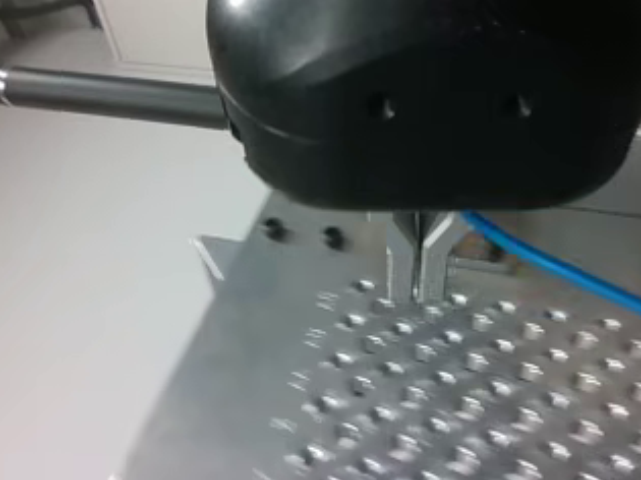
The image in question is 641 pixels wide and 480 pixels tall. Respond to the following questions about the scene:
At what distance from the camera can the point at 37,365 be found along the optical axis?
1.152 metres

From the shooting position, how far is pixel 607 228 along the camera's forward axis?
0.277 meters

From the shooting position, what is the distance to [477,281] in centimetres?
26.1

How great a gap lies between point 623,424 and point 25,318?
123.0 centimetres

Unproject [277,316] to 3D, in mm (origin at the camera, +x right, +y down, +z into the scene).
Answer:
(-18, 32, 258)

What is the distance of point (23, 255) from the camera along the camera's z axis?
1.362 m

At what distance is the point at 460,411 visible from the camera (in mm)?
217

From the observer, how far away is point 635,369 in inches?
8.74

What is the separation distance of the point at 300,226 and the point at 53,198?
132.7cm

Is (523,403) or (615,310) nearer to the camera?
(523,403)

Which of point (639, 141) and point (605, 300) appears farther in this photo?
point (639, 141)

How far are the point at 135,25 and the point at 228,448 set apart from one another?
5.656ft

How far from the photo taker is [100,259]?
4.355 feet

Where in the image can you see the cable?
(623, 300)

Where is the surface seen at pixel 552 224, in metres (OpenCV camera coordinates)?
(0.108, -0.007, 0.281)

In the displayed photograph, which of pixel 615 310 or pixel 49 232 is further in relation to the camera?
pixel 49 232

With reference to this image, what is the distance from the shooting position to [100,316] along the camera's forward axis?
48.02 inches

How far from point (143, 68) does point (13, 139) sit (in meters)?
0.400
